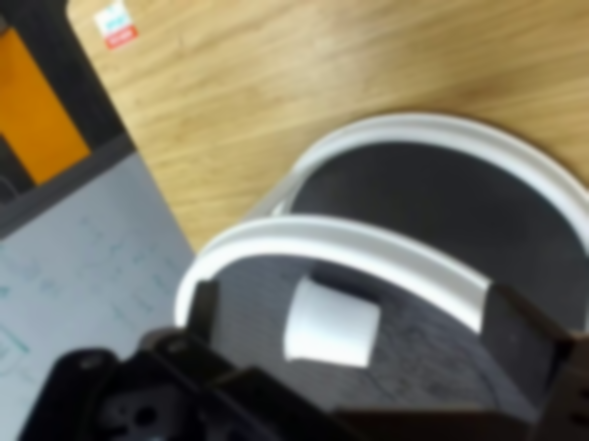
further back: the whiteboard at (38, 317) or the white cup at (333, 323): The whiteboard.
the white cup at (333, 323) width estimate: 49 millimetres.
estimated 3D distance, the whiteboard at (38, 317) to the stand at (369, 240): 869 millimetres.
